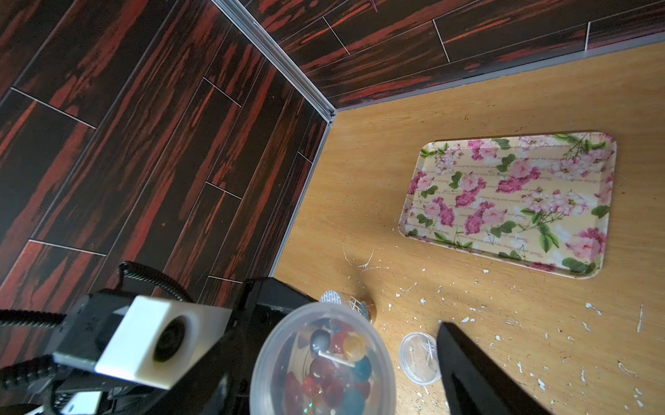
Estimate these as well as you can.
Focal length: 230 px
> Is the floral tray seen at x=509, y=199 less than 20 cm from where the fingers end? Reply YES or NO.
NO
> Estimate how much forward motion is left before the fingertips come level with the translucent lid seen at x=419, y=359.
4.8 in
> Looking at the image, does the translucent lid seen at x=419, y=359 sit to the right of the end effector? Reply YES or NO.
YES
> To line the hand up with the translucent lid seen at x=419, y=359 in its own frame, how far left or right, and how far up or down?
right 4.1 in, then down 8.3 in
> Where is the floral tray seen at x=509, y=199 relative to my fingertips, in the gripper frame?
right 11.4 in, then down 3.2 in, then forward 11.8 in
